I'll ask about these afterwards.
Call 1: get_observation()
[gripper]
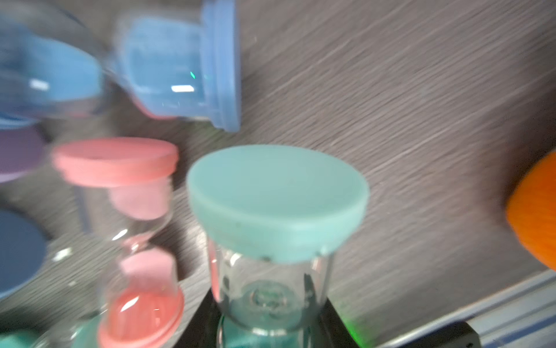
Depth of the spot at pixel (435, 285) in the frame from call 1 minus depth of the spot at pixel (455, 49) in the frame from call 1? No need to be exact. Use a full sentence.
From the camera, the spot at pixel (435, 285) in the frame from call 1 is more distant than the spot at pixel (455, 49) in the frame from call 1 by 0.05 m.
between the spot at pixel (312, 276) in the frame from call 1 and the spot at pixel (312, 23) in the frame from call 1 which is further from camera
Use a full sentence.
Between the spot at pixel (312, 276) in the frame from call 1 and the spot at pixel (312, 23) in the frame from call 1, the more distant from the lens is the spot at pixel (312, 23) in the frame from call 1.
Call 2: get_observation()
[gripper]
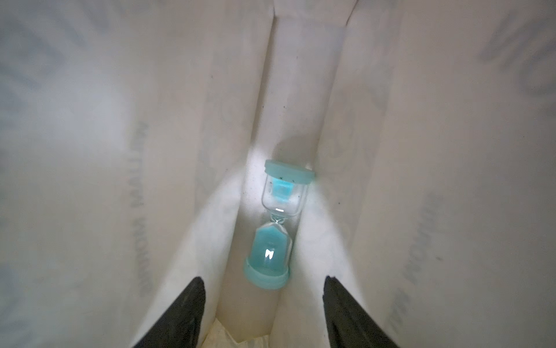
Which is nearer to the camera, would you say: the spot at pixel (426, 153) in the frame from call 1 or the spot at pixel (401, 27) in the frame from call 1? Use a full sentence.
Looking at the spot at pixel (426, 153) in the frame from call 1 and the spot at pixel (401, 27) in the frame from call 1, what sits nearer the lens is the spot at pixel (401, 27) in the frame from call 1.
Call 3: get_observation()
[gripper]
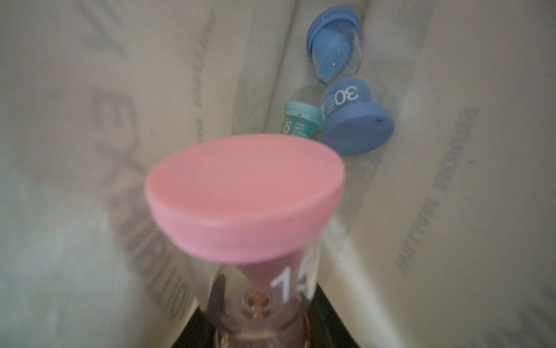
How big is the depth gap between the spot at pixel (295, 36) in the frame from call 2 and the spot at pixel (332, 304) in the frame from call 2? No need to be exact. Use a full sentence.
The depth offset of the spot at pixel (295, 36) in the frame from call 2 relative to the spot at pixel (332, 304) in the frame from call 2 is 0.09 m.
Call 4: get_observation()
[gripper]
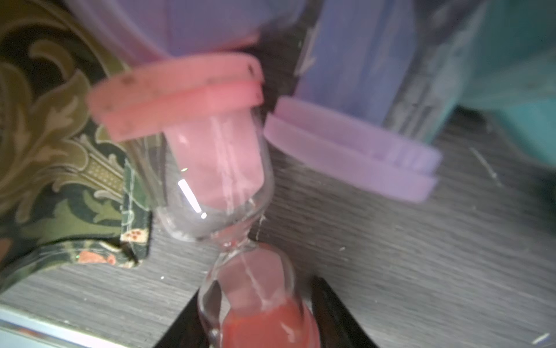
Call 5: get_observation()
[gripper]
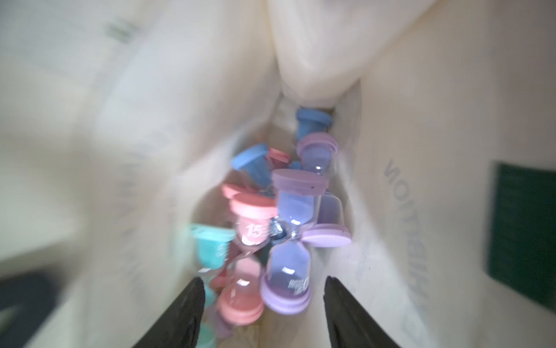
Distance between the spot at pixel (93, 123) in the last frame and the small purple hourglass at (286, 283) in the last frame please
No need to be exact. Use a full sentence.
The spot at pixel (93, 123) in the last frame and the small purple hourglass at (286, 283) in the last frame are 0.15 m apart.
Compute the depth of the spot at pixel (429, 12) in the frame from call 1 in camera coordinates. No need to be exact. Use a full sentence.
Looking through the camera, the spot at pixel (429, 12) in the frame from call 1 is about 0.10 m away.
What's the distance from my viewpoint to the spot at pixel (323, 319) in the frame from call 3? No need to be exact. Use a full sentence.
The estimated depth of the spot at pixel (323, 319) in the frame from call 3 from the camera is 0.06 m.
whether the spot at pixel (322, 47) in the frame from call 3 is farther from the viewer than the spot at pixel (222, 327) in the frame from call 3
yes
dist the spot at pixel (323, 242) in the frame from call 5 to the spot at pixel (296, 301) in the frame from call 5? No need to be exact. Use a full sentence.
Between the spot at pixel (323, 242) in the frame from call 5 and the spot at pixel (296, 301) in the frame from call 5, the distance is 0.05 m.
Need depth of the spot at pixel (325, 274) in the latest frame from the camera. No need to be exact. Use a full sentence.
By my estimate, the spot at pixel (325, 274) in the latest frame is 0.18 m from the camera.
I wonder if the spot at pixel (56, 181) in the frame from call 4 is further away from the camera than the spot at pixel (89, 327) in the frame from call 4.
no
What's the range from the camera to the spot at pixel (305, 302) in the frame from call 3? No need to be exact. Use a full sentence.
The distance from the camera to the spot at pixel (305, 302) in the frame from call 3 is 0.07 m.
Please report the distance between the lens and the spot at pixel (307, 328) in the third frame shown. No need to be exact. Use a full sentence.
The depth at the spot at pixel (307, 328) in the third frame shown is 0.06 m.
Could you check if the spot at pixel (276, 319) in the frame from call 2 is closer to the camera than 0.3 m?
yes
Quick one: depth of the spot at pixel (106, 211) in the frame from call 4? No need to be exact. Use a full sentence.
The depth of the spot at pixel (106, 211) in the frame from call 4 is 0.09 m.
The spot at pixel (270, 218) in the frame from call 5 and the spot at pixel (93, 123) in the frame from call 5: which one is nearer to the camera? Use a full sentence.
Between the spot at pixel (93, 123) in the frame from call 5 and the spot at pixel (270, 218) in the frame from call 5, the nearer to the camera turns out to be the spot at pixel (93, 123) in the frame from call 5.
